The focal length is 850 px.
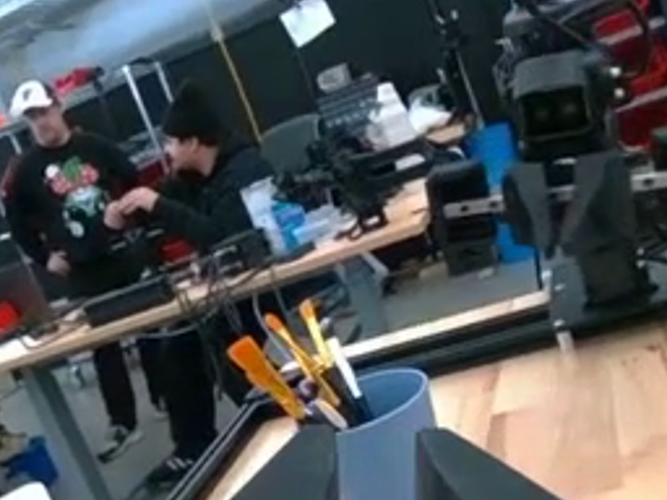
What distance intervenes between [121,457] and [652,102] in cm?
313.2

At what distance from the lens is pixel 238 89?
5.121 meters

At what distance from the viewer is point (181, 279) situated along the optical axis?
2453 mm

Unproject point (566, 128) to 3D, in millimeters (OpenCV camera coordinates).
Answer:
(155, -80, 580)

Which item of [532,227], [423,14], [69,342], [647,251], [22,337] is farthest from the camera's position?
[423,14]

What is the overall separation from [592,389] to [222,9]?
15.640 ft

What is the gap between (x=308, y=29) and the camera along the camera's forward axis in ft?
16.339

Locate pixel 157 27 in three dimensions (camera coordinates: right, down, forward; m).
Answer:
(-1.067, -1.332, 5.175)

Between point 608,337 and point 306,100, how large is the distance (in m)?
4.415

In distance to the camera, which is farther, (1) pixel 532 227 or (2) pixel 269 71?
(2) pixel 269 71

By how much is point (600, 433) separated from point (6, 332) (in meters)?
2.556

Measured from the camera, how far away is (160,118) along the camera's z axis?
517.9 centimetres

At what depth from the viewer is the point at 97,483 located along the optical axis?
3125mm

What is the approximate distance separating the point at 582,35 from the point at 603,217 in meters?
0.153

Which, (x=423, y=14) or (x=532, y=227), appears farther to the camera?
(x=423, y=14)

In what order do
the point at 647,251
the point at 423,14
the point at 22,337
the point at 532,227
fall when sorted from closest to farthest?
the point at 532,227 < the point at 647,251 < the point at 22,337 < the point at 423,14

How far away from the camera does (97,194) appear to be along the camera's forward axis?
3329 mm

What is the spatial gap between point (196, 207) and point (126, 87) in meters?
2.571

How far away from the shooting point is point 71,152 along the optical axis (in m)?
3.382

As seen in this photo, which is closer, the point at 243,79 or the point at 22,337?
the point at 22,337

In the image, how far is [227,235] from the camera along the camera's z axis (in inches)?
103.83

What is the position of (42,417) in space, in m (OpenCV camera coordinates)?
(-1.084, 0.626, 3.056)

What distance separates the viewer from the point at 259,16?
5.027 metres
